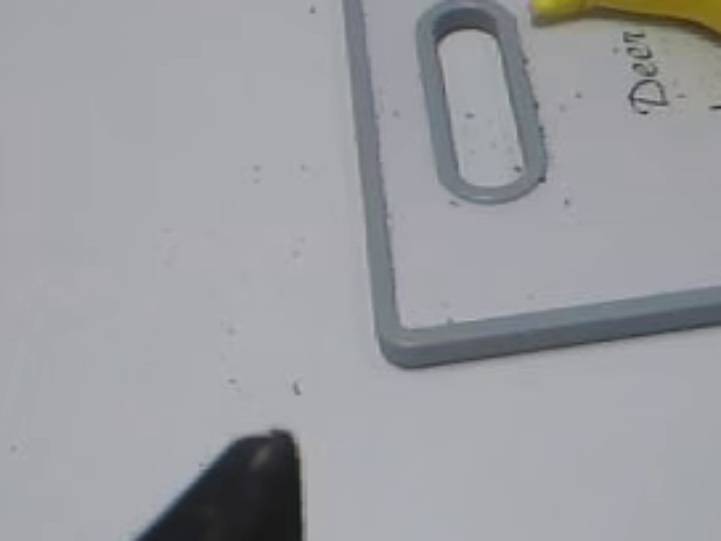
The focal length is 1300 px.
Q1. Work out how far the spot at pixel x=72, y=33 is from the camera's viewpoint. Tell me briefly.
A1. Close to 55.2 centimeters.

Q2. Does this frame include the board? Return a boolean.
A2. True

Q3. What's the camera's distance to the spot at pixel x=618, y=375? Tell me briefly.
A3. Estimated at 42.0 centimeters.

